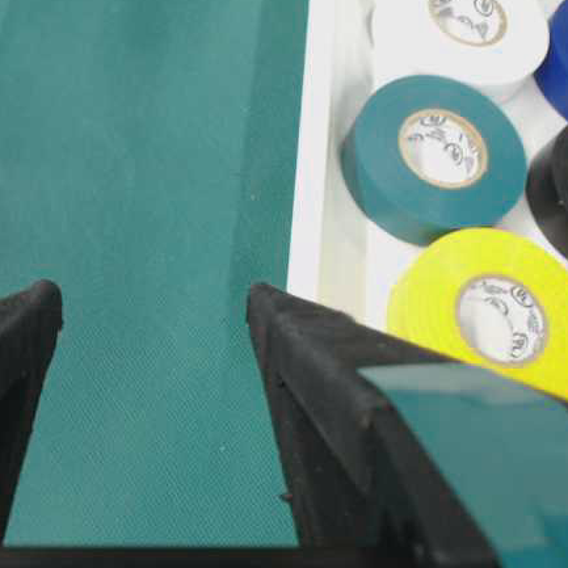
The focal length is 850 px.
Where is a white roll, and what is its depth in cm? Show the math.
Pixel: (466, 24)
Opposite edges: (375, 0), (546, 50)
Apparent size = sqrt((546 - 375)^2 + (50 - 0)^2) = 178 px
Physical size: about 7.8 cm
Depth = focal length * physical size / apparent size = 850 * 7.8 / 178 = 37.2 cm
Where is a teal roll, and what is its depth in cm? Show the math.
Pixel: (433, 158)
Opposite edges: (370, 99), (493, 223)
Apparent size = sqrt((493 - 370)^2 + (223 - 99)^2) = 175 px
Physical size: about 6.8 cm
Depth = focal length * physical size / apparent size = 850 * 6.8 / 175 = 33.0 cm
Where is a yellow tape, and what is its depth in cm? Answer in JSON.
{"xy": [486, 299], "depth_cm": 32.6}
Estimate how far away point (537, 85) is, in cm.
38.8
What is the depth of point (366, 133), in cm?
33.1
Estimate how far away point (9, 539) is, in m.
0.272
